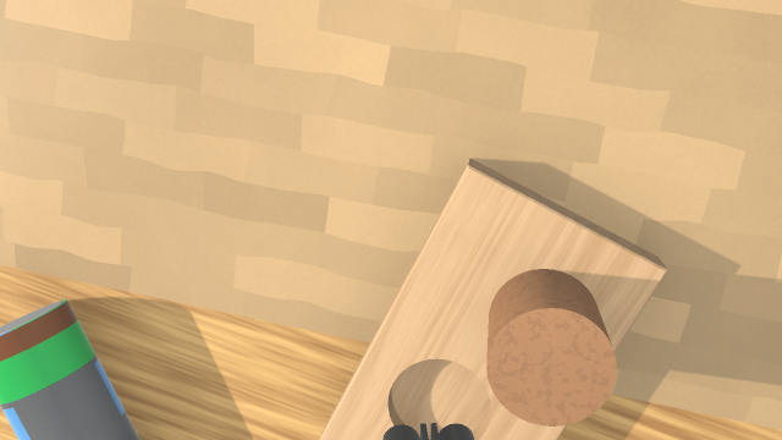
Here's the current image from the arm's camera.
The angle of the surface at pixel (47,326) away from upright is 26 degrees.
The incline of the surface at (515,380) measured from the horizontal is 0 degrees.
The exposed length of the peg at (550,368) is 0.03 m.
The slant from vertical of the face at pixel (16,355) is 67 degrees.
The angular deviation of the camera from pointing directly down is 16 degrees.
